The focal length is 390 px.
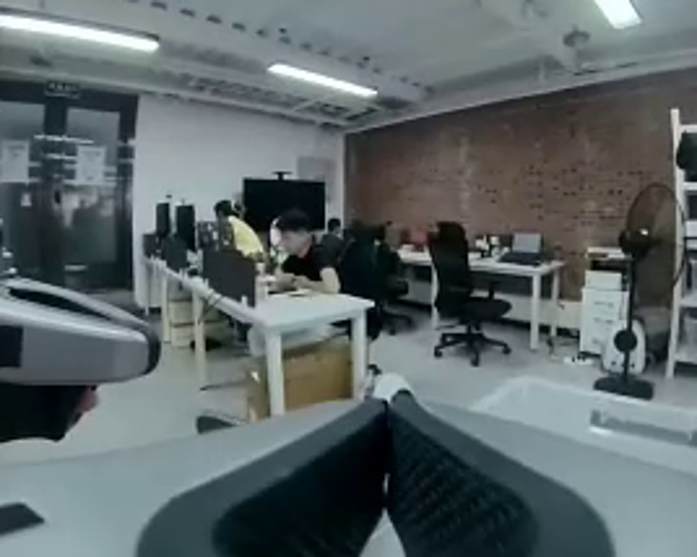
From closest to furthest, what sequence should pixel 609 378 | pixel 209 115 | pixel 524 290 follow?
pixel 609 378, pixel 524 290, pixel 209 115

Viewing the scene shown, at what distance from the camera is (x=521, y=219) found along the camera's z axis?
3856 mm

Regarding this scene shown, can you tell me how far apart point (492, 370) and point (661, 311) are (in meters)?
1.509

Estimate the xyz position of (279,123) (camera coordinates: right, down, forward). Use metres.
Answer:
(-1.021, -2.167, 5.274)

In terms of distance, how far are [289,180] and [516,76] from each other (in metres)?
3.173

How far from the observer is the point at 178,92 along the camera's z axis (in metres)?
4.040

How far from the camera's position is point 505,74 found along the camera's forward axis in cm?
370.7

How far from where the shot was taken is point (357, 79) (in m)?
3.879

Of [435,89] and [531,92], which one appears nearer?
[531,92]

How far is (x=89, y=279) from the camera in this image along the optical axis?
14.076 feet

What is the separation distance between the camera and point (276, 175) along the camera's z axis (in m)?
5.377

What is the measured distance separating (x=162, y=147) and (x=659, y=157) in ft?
17.839

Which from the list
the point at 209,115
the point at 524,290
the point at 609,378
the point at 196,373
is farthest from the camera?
the point at 209,115

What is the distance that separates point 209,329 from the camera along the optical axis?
3.893 m

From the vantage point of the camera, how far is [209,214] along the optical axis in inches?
194.98

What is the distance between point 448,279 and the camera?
348.1 cm

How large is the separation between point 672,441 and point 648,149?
3497mm

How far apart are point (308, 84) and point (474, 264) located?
2912 millimetres

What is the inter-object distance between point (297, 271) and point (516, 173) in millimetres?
2655

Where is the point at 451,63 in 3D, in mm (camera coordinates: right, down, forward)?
(1091, -2320, 3729)

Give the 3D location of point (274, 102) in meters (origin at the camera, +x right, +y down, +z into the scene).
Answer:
(-1.027, -2.281, 4.824)

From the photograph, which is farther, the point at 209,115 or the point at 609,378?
the point at 209,115
